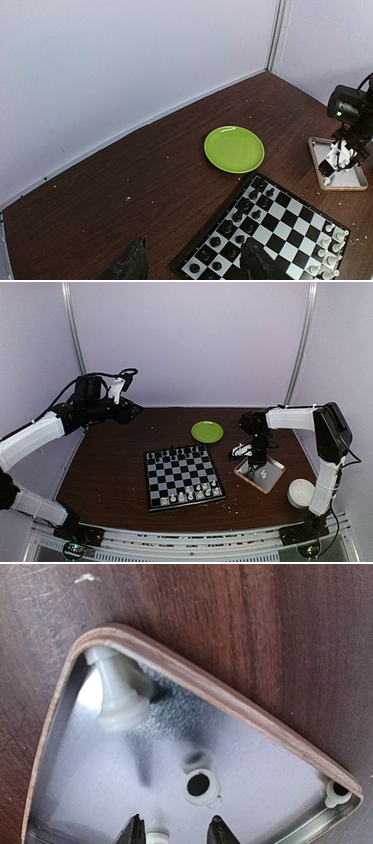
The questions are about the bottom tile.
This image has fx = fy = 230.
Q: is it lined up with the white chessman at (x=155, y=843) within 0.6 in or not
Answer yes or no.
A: No
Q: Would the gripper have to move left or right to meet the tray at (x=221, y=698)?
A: Right
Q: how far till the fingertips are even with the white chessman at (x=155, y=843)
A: About 1.1 cm
